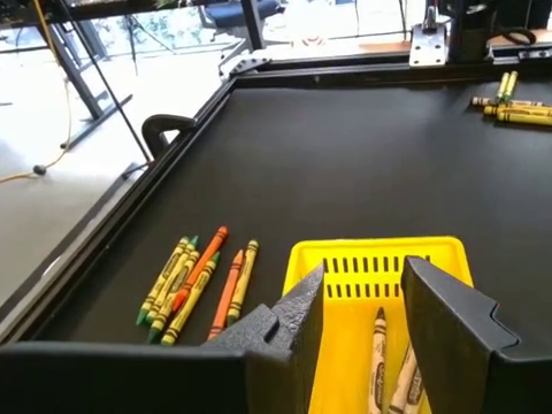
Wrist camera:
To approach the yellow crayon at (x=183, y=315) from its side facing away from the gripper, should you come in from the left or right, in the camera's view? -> Left
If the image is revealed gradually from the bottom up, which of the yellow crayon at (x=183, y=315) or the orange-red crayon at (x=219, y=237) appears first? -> The yellow crayon
